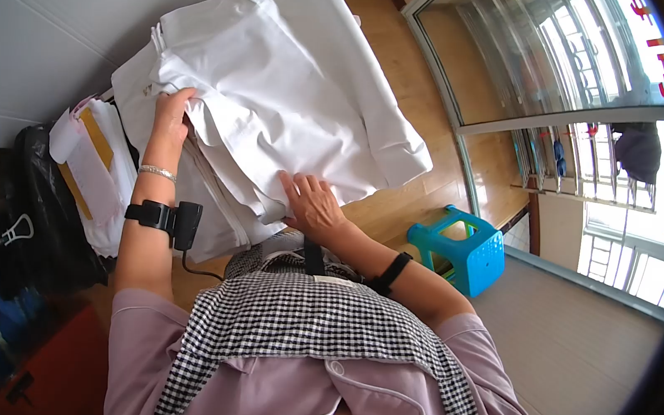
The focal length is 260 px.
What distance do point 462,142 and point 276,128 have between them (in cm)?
148.8

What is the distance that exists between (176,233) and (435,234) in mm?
1343

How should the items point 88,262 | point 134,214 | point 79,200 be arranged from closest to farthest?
1. point 134,214
2. point 79,200
3. point 88,262

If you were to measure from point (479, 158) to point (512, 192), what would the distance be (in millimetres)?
465

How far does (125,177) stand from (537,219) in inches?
104.13

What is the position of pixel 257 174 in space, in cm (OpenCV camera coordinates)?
(-13.4, -5.8, 44.3)

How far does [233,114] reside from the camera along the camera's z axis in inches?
15.59

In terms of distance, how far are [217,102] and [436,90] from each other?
1.495m

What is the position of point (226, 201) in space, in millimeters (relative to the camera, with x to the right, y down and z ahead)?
(-209, -10, 478)

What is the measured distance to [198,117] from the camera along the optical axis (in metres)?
0.353

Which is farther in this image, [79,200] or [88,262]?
[88,262]

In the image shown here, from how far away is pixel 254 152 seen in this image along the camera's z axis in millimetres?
427

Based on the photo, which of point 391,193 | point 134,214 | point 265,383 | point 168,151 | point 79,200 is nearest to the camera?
point 265,383

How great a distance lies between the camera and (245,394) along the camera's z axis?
142mm

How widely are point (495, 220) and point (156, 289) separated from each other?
231.0cm

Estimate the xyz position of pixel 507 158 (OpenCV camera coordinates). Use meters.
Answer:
(1.393, -0.345, 1.617)

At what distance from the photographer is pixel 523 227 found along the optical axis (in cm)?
186.4

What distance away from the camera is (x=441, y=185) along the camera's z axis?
1.553m

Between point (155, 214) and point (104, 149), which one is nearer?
point (155, 214)

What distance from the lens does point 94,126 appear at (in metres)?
0.351

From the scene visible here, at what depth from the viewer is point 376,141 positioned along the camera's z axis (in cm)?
49.8

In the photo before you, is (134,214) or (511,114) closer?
(134,214)

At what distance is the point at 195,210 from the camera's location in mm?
312
